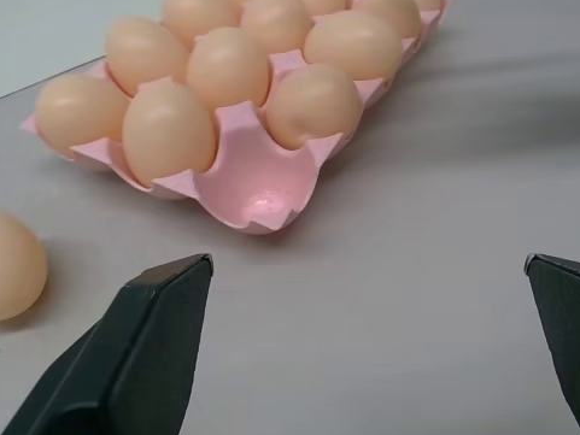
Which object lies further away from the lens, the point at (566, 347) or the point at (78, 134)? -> Comparing how far the point at (566, 347) and the point at (78, 134) are from the camera, the farther is the point at (78, 134).
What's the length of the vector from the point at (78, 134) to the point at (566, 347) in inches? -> The distance from the point at (78, 134) to the point at (566, 347) is 7.9 inches.
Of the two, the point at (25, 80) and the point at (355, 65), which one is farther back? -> Comparing the point at (355, 65) and the point at (25, 80), the more distant object is the point at (25, 80).
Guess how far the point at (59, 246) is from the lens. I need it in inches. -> Looking through the camera, the point at (59, 246) is about 8.3 inches away.
